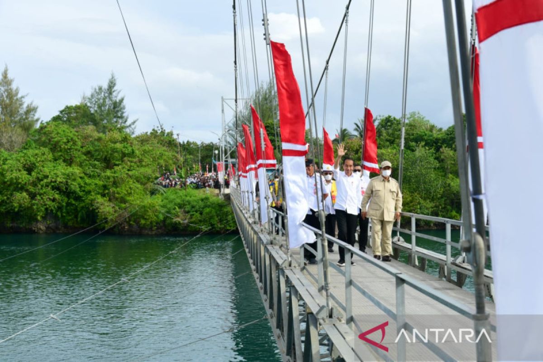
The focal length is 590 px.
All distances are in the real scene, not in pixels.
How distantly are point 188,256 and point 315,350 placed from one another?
25.6 meters

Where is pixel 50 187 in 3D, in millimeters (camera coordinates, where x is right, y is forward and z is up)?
(-15853, 42250, -471)

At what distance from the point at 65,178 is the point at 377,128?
27340 mm

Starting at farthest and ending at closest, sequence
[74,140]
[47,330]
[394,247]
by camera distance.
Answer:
[74,140]
[47,330]
[394,247]

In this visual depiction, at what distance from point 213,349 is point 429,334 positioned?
10.8 metres

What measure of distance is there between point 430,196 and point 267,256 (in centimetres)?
3358

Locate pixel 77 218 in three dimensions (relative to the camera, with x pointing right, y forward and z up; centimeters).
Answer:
(-1431, 4338, -278)

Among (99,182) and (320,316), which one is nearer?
(320,316)

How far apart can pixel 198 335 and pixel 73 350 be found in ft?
10.4

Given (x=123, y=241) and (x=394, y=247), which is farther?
(x=123, y=241)

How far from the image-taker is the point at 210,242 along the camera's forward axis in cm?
3741

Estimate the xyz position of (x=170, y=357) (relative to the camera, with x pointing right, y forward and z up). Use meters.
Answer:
(-2.40, 13.99, -4.20)

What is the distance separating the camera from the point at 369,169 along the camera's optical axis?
11.9 metres

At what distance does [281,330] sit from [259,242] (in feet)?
12.6

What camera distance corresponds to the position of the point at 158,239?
38969 millimetres

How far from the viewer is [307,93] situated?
6375 mm

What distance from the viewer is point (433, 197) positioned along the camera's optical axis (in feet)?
140

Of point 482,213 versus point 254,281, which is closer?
point 482,213

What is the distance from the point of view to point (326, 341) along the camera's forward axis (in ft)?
32.4

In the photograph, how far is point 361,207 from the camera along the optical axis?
8969 millimetres

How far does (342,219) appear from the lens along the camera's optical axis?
8953 millimetres

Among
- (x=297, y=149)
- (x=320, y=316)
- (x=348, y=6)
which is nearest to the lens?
(x=320, y=316)

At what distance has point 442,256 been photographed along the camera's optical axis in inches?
324
